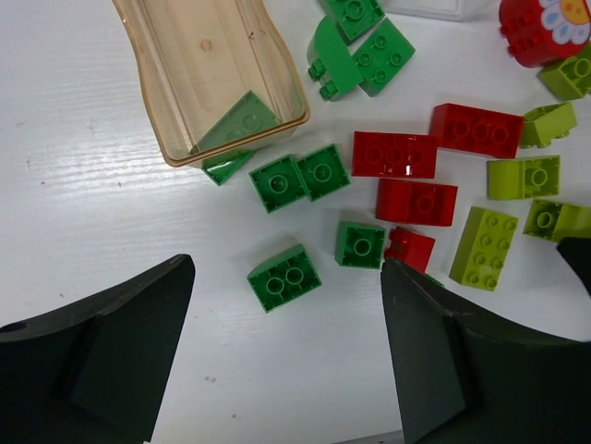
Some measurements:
Facing the lens head-on, would the curved green brick at pixel column 528, row 178 be off to your left or right? Answer: left
Would someone who claims the curved green brick at pixel column 528, row 178 lies right of the image centre be mistaken? Answer: no
